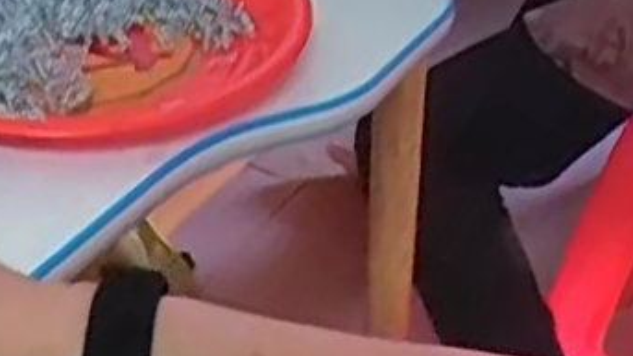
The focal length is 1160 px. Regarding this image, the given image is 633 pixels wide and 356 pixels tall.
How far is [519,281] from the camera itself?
103.2 centimetres

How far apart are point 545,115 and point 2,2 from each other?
26.25 inches

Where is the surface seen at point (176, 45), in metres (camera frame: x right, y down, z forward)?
(-0.071, -0.067, 0.585)

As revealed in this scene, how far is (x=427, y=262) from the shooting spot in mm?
1036

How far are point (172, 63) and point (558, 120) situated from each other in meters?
0.64

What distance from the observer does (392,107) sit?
86.9 cm

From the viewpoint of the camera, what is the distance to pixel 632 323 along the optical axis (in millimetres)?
1639

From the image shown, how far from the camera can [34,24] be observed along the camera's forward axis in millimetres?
580

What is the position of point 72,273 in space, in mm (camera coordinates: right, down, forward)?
(-101, 40, 474)

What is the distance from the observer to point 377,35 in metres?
0.72

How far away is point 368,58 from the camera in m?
0.74

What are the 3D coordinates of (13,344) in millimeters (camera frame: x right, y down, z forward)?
(-90, 49, 336)

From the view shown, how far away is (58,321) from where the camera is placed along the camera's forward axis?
344mm

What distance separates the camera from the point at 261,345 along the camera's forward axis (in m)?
0.36
